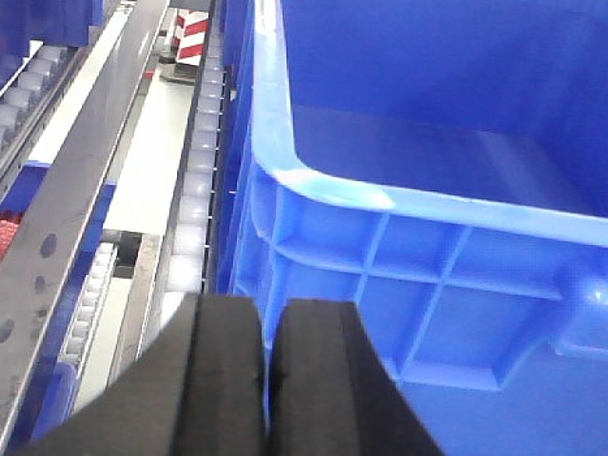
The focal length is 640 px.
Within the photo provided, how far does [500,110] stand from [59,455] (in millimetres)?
582

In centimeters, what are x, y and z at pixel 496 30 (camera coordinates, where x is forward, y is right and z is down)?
(55.7, 16.2, -16.8)

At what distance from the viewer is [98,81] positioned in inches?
21.41

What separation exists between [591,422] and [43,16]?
560 millimetres

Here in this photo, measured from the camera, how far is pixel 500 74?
1.901 feet

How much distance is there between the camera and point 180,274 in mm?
390

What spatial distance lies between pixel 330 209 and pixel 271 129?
3.8cm

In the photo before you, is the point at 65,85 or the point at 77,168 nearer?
the point at 77,168

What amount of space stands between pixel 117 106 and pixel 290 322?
17.29 inches

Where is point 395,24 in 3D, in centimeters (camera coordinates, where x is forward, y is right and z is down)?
(54.8, 7.7, -17.3)

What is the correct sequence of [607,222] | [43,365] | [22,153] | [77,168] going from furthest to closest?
1. [22,153]
2. [77,168]
3. [43,365]
4. [607,222]

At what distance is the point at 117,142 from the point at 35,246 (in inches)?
5.41

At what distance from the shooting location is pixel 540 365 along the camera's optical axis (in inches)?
9.69

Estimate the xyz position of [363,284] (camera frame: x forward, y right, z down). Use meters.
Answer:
(0.217, 0.020, 0.019)

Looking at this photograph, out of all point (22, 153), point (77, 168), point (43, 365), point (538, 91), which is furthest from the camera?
point (538, 91)

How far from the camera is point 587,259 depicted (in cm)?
21.9

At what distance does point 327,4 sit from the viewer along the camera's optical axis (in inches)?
20.99

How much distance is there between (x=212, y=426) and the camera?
84mm

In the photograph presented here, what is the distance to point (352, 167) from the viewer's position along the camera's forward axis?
0.525 metres

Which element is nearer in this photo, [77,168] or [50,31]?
[77,168]

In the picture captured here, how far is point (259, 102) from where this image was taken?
0.235 meters

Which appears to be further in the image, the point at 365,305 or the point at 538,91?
the point at 538,91
